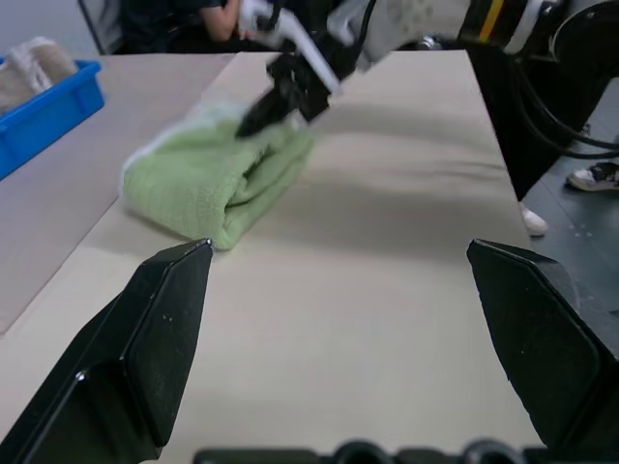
Q1. From where the camera stands, is the towel at pixel (208, 178) or point (137, 310) closer? Tell me briefly.
A1. point (137, 310)

Q2. How far off is point (465, 78) from whoever took this picture, in centimeters? Tell me briefly.
A2. Close to 50.9 cm.

Q3. How far does point (546, 281) lie from the point of view of this shot, in centimeters? Tell me briefly.
A3. The camera is 7.2 cm from point (546, 281).

Q4. Please tell me the depth of point (410, 139) as seen from the camera. I need it in centimeters. Tell me briefly.
A4. Around 40.4 cm.

Q5. Not the pixel distance, the real one: how far is point (410, 139) from the towel at pixel (208, 178), in centimeters? Tell me briefly.
A5. ~22.0 cm

Q6. Camera-to-point (559, 289) range, in centimeters? Tell me briefly.
A6. The camera is 7.0 cm from point (559, 289).

Q7. Next, the distance between point (137, 310) and point (146, 202). I need it in centimeters. Tell me briefly.
A7. ~27.9 cm

